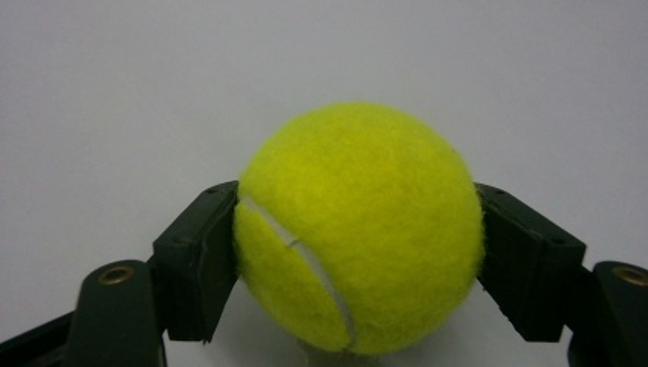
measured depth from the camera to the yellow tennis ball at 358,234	0.07 m.
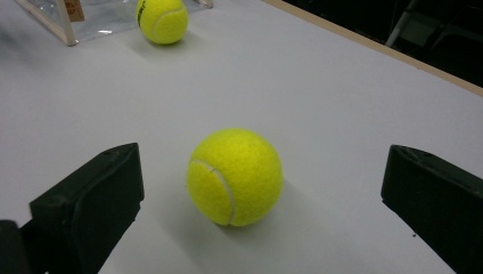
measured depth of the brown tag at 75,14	0.30 m.
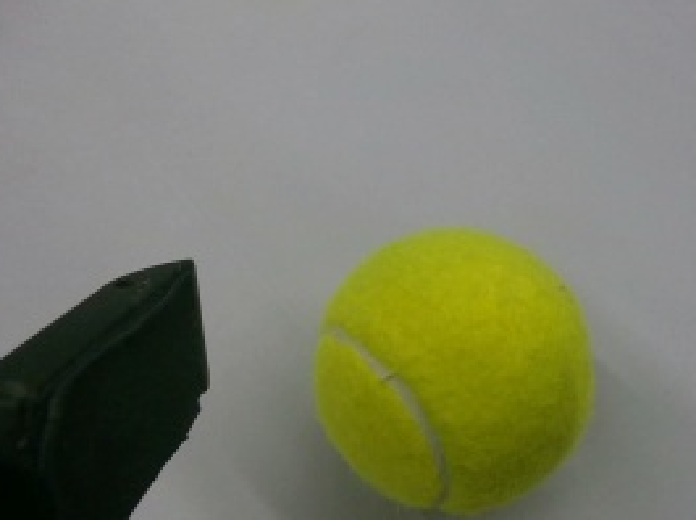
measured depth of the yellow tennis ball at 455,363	0.11 m.
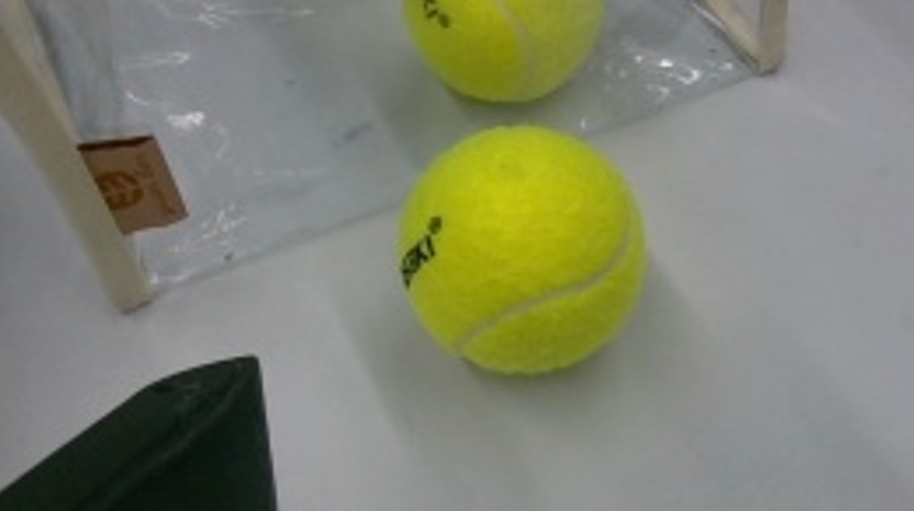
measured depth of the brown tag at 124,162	0.19 m.
